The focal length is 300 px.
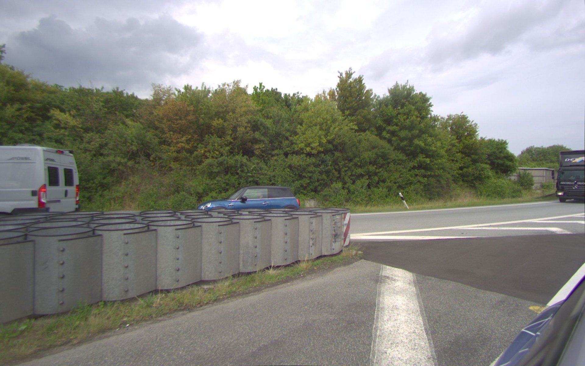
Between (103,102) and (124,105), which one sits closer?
(103,102)

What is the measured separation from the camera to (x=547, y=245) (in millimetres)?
6923

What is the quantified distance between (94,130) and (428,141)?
23.2 meters

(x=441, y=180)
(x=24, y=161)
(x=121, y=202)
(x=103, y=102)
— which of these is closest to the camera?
(x=24, y=161)

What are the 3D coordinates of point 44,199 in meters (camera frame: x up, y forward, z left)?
(-0.51, 8.13, 6.56)

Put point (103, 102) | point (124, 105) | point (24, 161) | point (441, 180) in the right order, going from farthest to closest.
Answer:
point (441, 180) > point (124, 105) > point (103, 102) > point (24, 161)

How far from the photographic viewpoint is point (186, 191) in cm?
1700

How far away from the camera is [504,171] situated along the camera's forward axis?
31546 mm

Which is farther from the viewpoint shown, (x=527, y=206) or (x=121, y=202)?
(x=527, y=206)

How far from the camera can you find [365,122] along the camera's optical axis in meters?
23.2

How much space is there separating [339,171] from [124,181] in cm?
1379

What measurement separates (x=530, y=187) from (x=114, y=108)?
41.8 metres

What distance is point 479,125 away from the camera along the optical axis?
29658 mm

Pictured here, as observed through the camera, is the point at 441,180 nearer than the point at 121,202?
No

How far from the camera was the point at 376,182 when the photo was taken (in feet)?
70.9

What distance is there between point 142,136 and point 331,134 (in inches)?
483

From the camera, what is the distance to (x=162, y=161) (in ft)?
62.7

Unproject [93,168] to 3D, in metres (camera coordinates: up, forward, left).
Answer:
(0.59, 16.26, 10.50)

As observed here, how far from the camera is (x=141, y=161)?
18.2 meters

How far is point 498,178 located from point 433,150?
11.1 metres

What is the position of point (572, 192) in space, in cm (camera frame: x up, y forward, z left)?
(-89, 2203, -2067)

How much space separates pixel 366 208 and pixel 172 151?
43.0 ft

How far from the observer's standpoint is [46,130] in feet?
59.5
